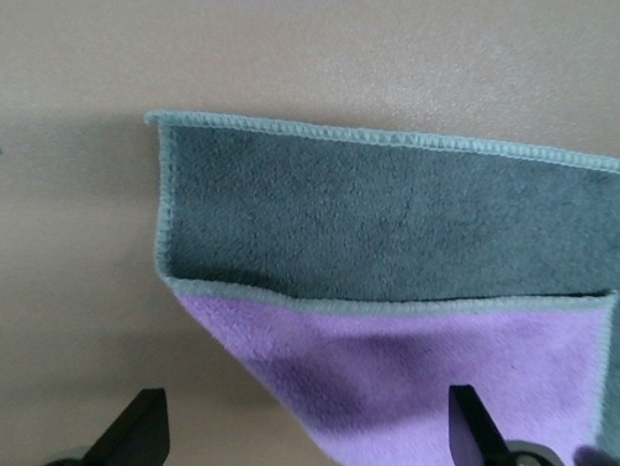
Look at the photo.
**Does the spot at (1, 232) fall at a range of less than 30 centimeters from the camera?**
Yes.

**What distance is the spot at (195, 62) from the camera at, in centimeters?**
Approximately 17.5 centimeters.

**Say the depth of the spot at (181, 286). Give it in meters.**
Approximately 0.183 meters.

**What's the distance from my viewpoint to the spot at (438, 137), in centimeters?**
Approximately 17.6 centimeters.

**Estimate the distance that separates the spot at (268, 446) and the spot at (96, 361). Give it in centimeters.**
Approximately 8.0 centimeters.

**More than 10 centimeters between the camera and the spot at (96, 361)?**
Yes.

